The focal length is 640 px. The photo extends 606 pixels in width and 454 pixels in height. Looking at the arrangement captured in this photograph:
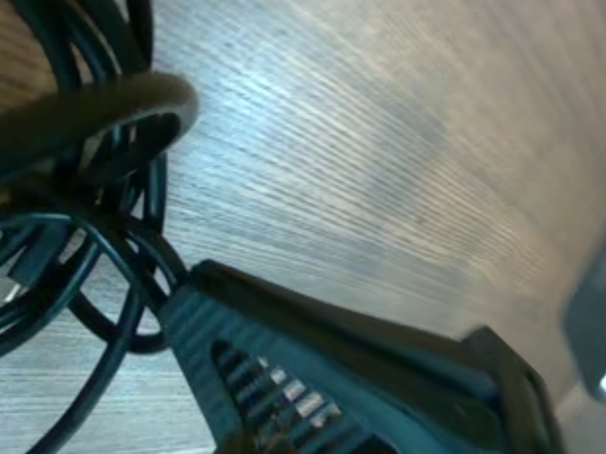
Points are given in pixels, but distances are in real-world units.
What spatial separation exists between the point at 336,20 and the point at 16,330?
13.6 centimetres

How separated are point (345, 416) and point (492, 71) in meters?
0.202

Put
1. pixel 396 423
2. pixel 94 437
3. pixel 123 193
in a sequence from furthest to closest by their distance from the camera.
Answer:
pixel 94 437
pixel 123 193
pixel 396 423

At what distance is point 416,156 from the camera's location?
28.5cm

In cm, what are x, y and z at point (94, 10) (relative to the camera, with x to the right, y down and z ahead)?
(-4.6, -4.8, 13.8)

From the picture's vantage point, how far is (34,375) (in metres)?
0.203

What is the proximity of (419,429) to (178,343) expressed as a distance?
0.059 m

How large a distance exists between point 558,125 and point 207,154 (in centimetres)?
24.3

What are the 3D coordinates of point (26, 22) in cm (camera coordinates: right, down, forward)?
(-6.0, -4.4, 13.3)

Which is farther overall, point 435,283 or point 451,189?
point 435,283

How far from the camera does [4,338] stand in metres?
0.161

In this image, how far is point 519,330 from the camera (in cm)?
53.5

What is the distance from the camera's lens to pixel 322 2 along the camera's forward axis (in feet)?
0.658

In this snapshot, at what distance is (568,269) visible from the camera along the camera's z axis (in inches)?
21.00

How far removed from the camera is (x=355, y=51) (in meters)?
0.223

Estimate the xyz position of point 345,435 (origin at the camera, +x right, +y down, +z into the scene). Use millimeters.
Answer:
(9, 46, 138)

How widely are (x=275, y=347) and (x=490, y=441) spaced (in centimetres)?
4.9

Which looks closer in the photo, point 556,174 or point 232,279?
point 232,279

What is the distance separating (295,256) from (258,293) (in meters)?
0.118

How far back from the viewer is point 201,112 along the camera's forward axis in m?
0.191

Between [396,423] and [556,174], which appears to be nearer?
[396,423]

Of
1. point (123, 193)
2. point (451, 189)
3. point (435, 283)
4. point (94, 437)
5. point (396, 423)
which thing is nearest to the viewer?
point (396, 423)

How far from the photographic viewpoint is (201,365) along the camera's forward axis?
0.148m
